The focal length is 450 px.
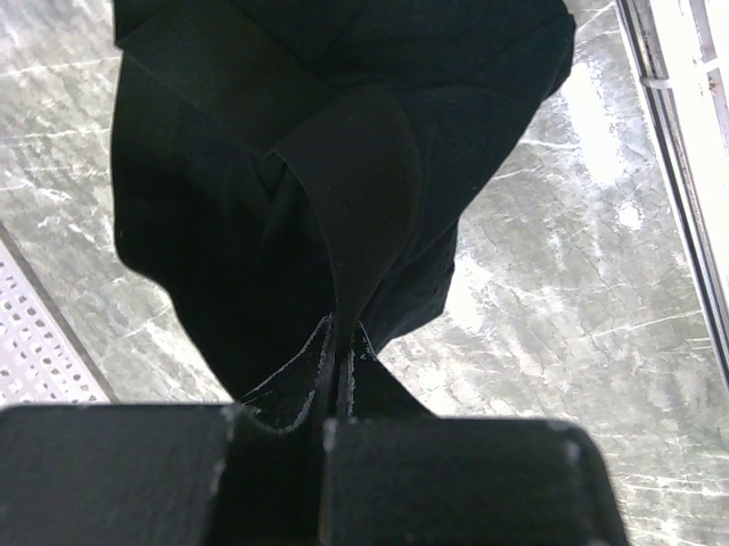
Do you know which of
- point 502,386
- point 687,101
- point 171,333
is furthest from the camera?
point 171,333

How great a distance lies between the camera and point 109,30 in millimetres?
225

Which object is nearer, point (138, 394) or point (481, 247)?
point (481, 247)

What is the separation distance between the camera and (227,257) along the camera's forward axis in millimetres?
252

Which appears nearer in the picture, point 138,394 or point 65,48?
point 65,48

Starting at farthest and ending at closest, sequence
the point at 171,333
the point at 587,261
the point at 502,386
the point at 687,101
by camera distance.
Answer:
the point at 171,333, the point at 502,386, the point at 587,261, the point at 687,101

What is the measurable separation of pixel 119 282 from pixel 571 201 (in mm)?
274

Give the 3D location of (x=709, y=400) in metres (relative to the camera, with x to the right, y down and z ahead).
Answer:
(0.191, 0.069, 0.244)

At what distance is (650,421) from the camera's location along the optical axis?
256 mm

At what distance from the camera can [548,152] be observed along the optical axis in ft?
0.686

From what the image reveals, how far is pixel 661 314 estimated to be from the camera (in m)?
0.230

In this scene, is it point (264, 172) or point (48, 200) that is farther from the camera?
point (48, 200)

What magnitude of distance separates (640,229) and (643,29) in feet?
0.289

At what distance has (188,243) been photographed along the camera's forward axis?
254 millimetres

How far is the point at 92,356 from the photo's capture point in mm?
322

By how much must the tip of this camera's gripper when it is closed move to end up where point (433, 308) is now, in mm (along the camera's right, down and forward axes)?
(44, 0, 90)

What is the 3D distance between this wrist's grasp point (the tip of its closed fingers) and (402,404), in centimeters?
7.0

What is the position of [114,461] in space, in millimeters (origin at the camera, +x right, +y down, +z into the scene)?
(-17, 13, 31)

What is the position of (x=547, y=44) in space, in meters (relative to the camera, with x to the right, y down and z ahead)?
(0.078, -0.097, 0.186)

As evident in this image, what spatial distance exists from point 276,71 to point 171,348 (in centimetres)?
19.7

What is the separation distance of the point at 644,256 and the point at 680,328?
0.047 m

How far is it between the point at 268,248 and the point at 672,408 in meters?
0.245

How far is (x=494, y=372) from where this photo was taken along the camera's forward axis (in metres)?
0.262

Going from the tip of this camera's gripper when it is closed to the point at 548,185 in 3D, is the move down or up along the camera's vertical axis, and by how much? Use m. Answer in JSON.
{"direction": "up", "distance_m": 0.061}

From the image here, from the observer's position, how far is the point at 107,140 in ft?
0.822

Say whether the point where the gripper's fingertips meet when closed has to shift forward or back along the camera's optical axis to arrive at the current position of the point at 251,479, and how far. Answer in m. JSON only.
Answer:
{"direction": "back", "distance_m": 0.106}

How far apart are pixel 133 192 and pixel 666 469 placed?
0.353 metres
